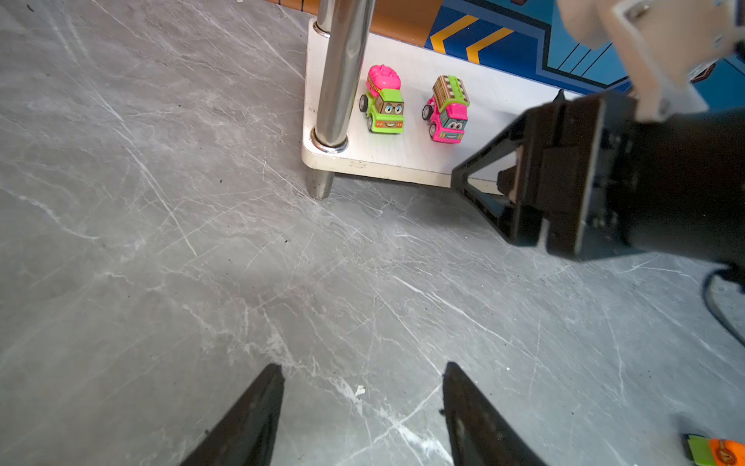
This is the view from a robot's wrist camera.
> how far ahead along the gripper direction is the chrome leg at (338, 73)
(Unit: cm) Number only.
12.2
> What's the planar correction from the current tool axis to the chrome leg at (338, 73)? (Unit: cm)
1.6 to the left, 9.5 up
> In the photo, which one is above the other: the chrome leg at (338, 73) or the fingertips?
the chrome leg at (338, 73)
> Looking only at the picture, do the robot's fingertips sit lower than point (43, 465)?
no
